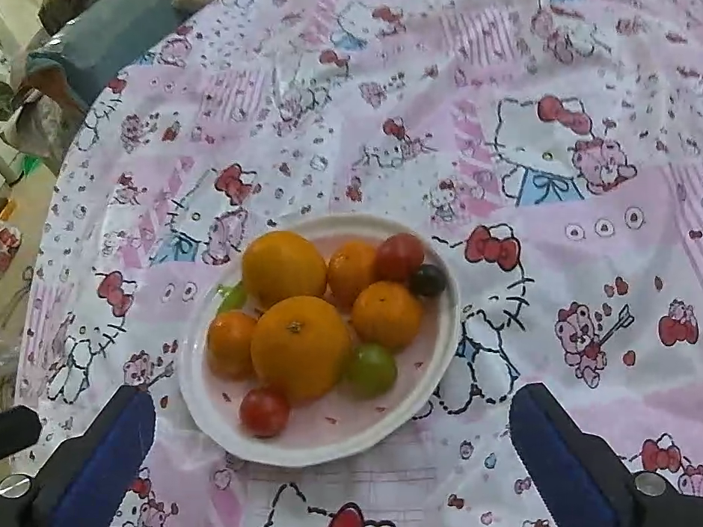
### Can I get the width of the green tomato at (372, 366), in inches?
~1.2 inches

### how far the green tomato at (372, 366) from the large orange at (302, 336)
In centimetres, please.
~4.5 centimetres

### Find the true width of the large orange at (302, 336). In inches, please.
~2.3 inches

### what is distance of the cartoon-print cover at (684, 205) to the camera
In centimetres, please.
~24.7 centimetres

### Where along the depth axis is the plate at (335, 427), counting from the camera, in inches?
~10.6 inches

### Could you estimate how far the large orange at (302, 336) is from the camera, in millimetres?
~265 millimetres

